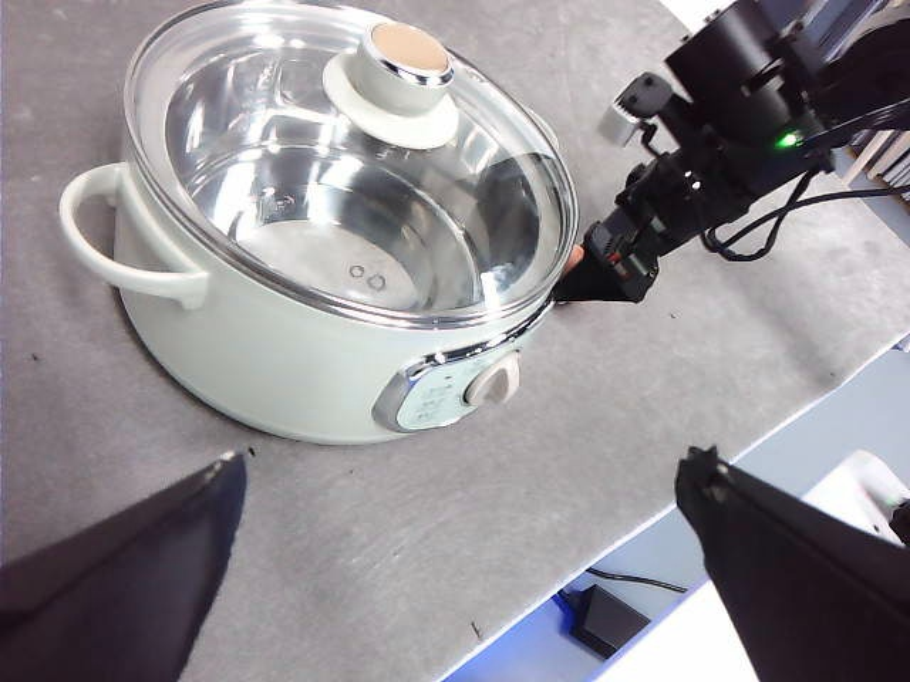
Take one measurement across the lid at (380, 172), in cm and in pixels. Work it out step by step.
Actual span ≈ 23.4 cm
Edges: (127, 78), (570, 244)
Apparent span = √((570 - 127)² + (244 - 78)²) = 473 px
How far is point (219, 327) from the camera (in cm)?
29.4
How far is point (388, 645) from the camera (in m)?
0.334
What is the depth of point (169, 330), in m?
0.317
